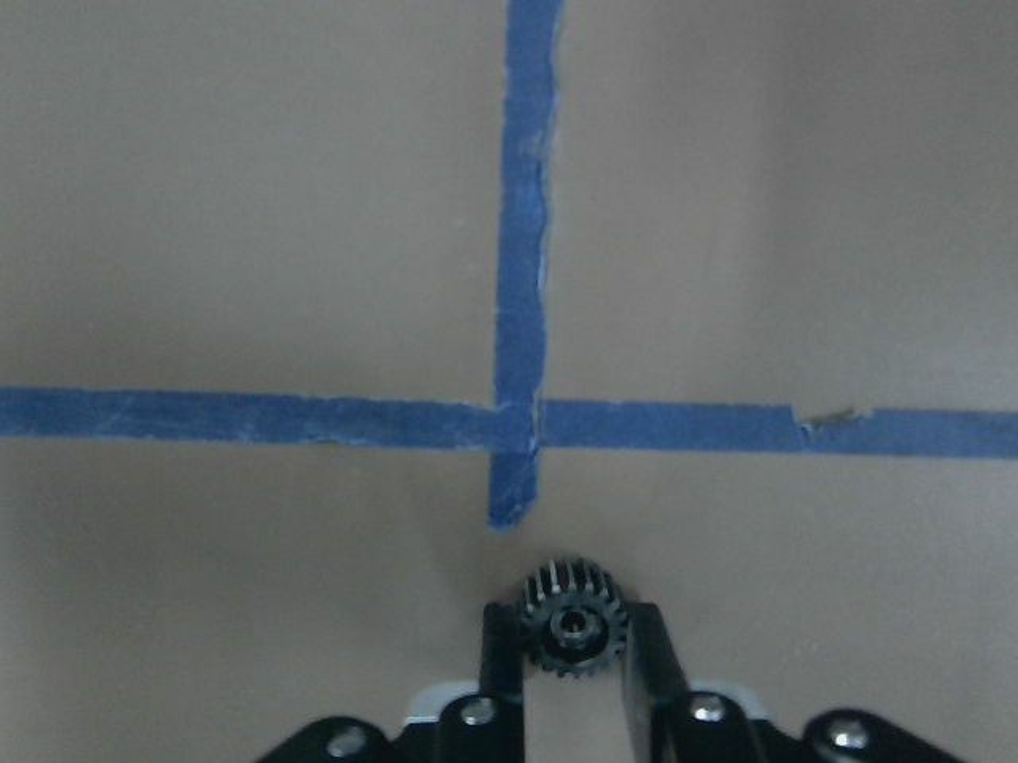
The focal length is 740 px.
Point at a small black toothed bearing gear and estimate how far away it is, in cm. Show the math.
Pixel: (575, 619)
Endpoints: (574, 560), (574, 674)
Apparent span = 674 − 560 = 114 px
Real span ≈ 2.3 cm
Distance from the camera = focal length × real span ÷ apparent span = 740 × 2.3 ÷ 114 = 14.9 cm
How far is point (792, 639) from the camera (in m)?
0.158
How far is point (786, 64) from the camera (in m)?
0.132
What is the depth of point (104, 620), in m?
0.152
